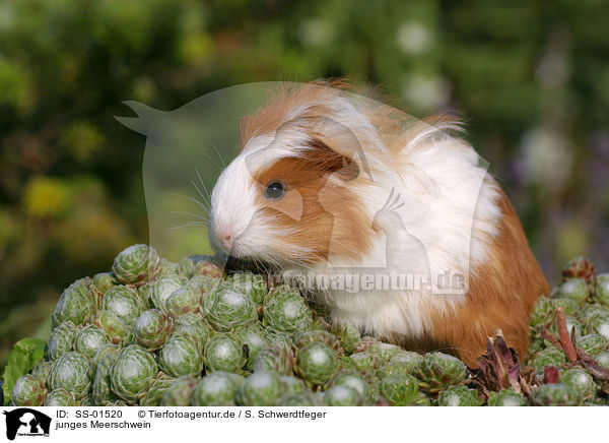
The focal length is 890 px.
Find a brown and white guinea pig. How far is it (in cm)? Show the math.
Position in the image: (378, 218)
Edges: (241, 136), (530, 310)
Size in the image = √((530 − 241)² + (310 − 136)²) = 337 px
Actual size ≈ 14.0 cm
Depth = focal length × actual size / size in the image = 890 × 14.0 / 337 = 37.0 cm
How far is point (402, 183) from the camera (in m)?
0.369
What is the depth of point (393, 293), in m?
0.370
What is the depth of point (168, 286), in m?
0.349
